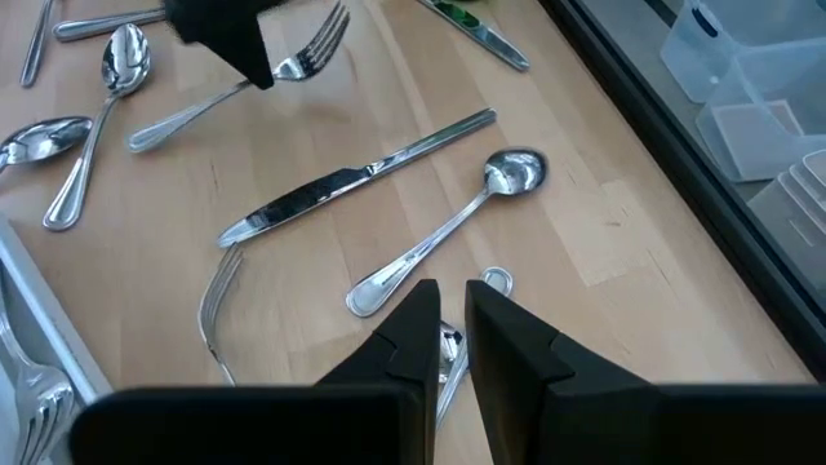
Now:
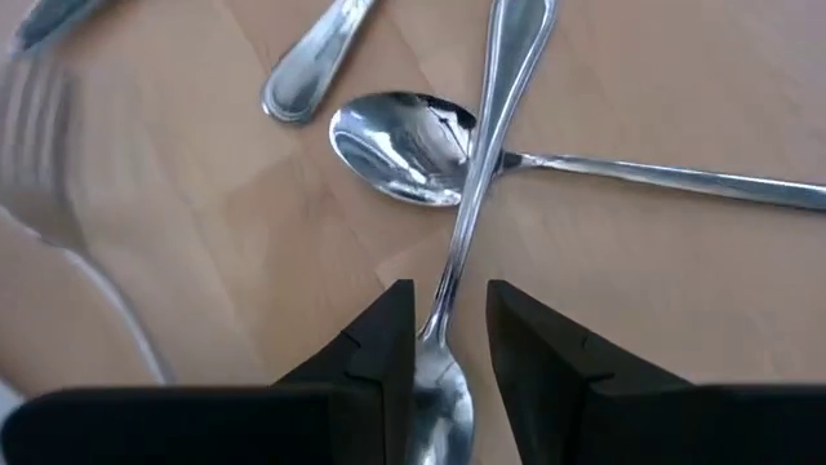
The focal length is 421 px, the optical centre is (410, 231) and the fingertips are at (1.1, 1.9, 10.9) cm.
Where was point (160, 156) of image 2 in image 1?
[279, 316]
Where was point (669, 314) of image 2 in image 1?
out of view
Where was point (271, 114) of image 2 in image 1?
[349, 309]
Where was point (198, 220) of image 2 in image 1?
[289, 357]
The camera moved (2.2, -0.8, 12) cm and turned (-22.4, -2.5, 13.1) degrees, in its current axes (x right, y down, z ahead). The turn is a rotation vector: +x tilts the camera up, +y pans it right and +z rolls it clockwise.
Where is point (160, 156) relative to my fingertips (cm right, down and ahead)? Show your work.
Match in image 1: (279, 316)
Lens distortion: small
Without the rotation = (279, 316) rotated by (22.4, 2.5, -13.1) degrees = (304, 176)
Disparity in x = 304 - 160 = 144 px
Pixels from centre = 304 - 410 = -106 px
Depth = (focal length * move right - pixels from centre * move ahead) / disparity = (421 * 2.2 - (-106) * 12) / 144 = (926.2 - (-1272)) / 144 = 2198.2 / 144 = 15.3 cm
Right of the camera = (x - centre x) * depth / focal length = (160 - 410) * 15.3 / 421 = -9.1 cm
Down from the camera = (y - centre y) * depth / focal length = (156 - 231) * 15.3 / 421 = -2.7 cm
From the fingertips = (right, down, depth) - fingertips = (-9.1, -2.7, 15.3) - (1.1, 1.9, 10.9) = (-10.2, -4.6, 4.4) cm
Between the fingers? no
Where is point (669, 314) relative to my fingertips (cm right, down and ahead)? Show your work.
Match in image 1: out of view, so can't triangulate
Depth ~ 13.2 cm
Right of the camera = (x - centre x) * depth / focal length = (669 - 410) * 13.2 / 421 = 8.1 cm
Down from the camera = (y - centre y) * depth / focal length = (314 - 231) * 13.2 / 421 = 2.6 cm
From the fingertips = (right, down, depth) - fingertips = (8.1, 2.6, 13.2) - (1.1, 1.9, 10.9) = (7.0, 0.7, 2.3) cm
Between the fingers? no
